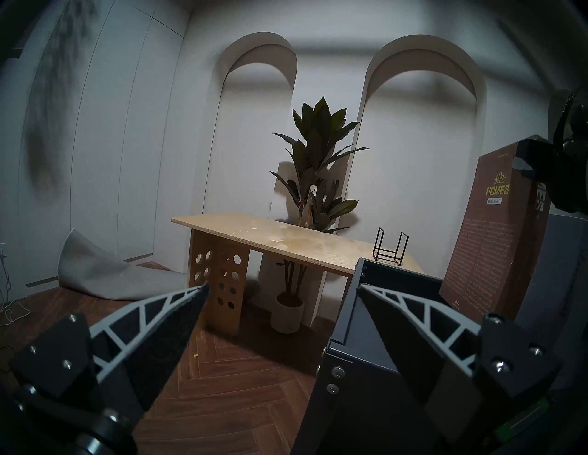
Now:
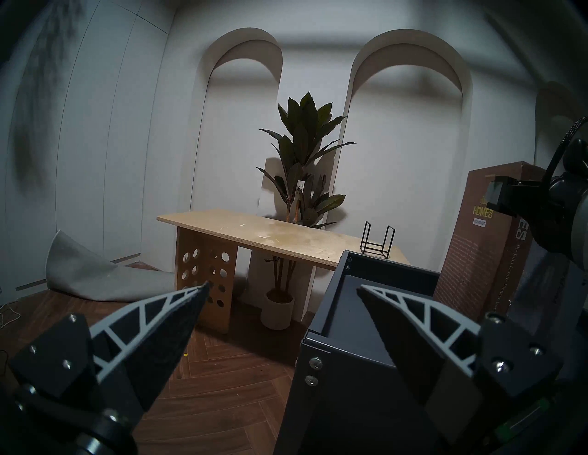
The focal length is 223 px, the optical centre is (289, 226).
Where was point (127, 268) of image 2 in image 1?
[139, 267]
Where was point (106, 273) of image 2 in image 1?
[119, 272]
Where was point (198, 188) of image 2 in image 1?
[211, 191]
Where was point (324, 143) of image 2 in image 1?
[337, 148]
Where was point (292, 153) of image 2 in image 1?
[305, 158]
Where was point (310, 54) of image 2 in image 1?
[324, 59]
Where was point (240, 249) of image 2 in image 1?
[252, 252]
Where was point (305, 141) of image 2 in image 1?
[318, 145]
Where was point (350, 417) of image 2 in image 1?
[367, 424]
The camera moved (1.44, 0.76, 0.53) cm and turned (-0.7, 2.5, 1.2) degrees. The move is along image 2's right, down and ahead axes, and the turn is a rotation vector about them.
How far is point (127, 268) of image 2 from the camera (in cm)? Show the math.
In image 1: (139, 267)
Lens distortion: too large to triangulate
Estimated depth ≈ 161.4 cm
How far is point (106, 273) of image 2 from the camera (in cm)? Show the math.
In image 1: (119, 272)
Lens distortion: too large to triangulate
Estimated depth ≈ 149.0 cm
